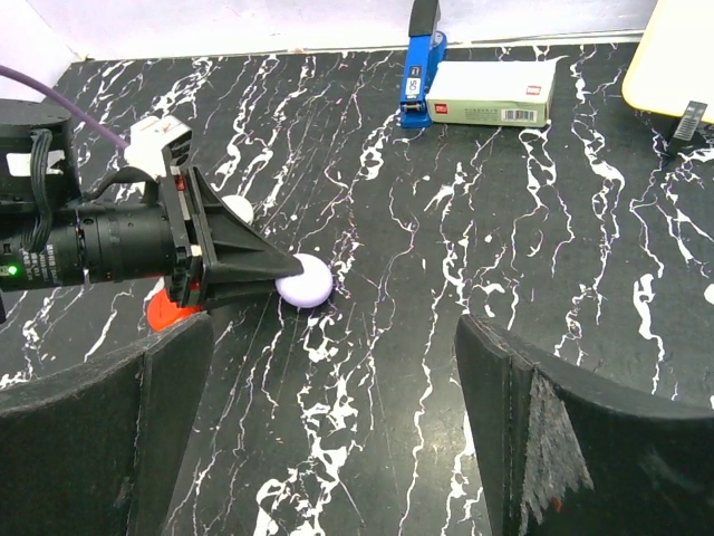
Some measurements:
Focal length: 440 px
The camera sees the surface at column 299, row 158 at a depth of 48cm.
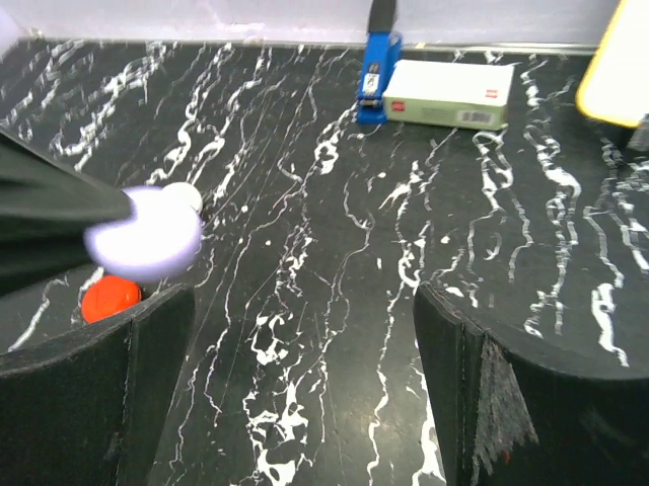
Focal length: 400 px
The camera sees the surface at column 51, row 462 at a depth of 7cm.
